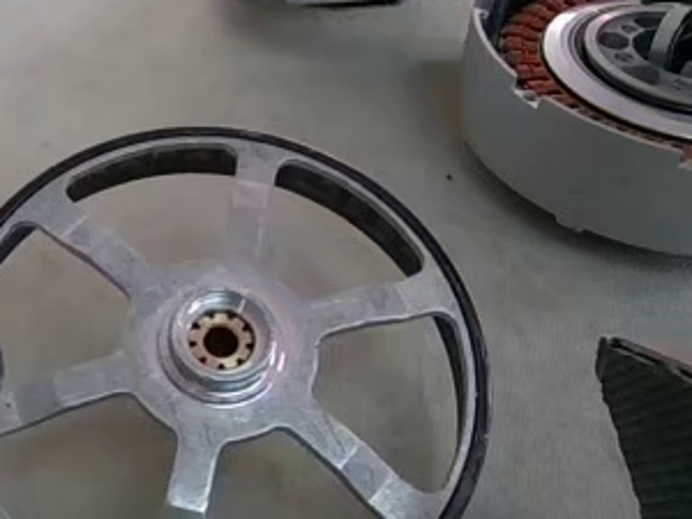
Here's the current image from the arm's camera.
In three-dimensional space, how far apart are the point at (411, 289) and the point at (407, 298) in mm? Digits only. 2
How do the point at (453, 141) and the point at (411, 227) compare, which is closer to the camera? point at (411, 227)
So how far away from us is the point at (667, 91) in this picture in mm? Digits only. 194
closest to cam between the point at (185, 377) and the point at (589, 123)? point at (185, 377)
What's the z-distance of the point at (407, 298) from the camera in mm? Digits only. 137
